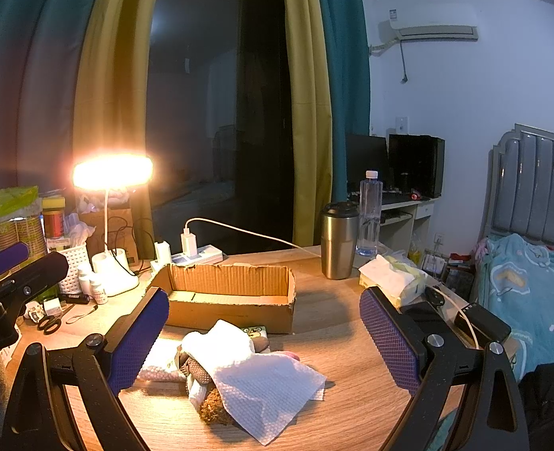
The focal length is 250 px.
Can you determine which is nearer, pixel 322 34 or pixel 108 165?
pixel 108 165

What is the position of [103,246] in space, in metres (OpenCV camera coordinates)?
(-0.449, 0.058, 0.521)

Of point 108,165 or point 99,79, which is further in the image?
point 99,79

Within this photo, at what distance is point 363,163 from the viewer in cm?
158.2

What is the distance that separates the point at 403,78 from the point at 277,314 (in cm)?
224.2

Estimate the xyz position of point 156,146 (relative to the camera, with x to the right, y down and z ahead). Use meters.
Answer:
(-0.447, -0.296, 0.806)

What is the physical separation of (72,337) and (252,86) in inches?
46.45

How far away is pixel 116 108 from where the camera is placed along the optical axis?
57.9 centimetres

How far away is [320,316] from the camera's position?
0.43m

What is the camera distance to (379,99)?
1.86 m

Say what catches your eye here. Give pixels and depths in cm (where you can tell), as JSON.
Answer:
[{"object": "white gooseneck desk lamp", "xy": [112, 173], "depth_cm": 35.3}, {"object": "white embossed paper towel", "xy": [268, 388], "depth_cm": 24.5}, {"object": "clear plastic water bottle", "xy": [369, 213]}, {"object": "round light-wood table", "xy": [351, 360], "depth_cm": 31.6}, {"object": "black lid", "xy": [340, 209], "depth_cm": 51.0}, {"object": "open brown corrugated cardboard box", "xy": [228, 289], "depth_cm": 48.7}]

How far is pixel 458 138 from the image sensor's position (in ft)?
4.89

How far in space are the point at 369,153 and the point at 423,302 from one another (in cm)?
140.4

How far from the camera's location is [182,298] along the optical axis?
1.518 ft

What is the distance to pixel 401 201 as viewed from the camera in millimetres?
1361

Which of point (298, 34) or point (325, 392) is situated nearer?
point (325, 392)

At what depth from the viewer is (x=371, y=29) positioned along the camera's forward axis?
167.5 cm

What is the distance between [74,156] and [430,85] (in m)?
2.37
